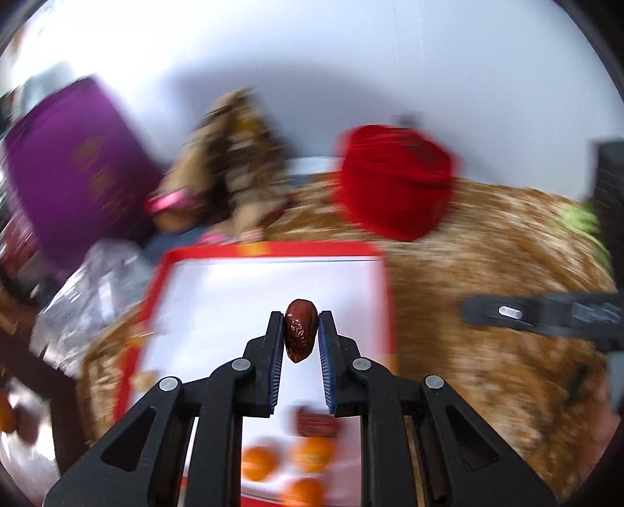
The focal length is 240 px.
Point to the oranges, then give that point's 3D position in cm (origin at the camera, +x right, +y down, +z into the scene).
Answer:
[314,453], at (1.0, 14.6, 13.0)

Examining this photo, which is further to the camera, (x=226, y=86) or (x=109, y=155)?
(x=226, y=86)

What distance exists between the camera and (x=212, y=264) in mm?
278

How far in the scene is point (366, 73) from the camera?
0.273 metres

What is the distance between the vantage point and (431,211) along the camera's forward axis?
0.749 ft

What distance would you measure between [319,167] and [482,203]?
0.872 ft

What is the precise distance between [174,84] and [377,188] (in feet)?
1.551

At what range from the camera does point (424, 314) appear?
8.19 inches

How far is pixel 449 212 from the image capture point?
278mm

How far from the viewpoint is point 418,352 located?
0.188 metres

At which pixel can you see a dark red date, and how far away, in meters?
(298, 331), 0.115 meters

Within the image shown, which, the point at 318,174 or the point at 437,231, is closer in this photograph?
the point at 437,231

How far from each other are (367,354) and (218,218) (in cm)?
25.3

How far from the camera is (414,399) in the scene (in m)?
0.062

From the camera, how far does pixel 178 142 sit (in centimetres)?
49.3

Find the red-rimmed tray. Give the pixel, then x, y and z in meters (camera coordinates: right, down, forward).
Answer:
(269, 248), at (-0.034, -0.006, 0.256)

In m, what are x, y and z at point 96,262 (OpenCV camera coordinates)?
(-0.284, 0.011, 0.242)

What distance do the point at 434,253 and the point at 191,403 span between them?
0.271m

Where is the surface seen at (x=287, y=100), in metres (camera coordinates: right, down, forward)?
(-0.023, -0.261, 0.347)
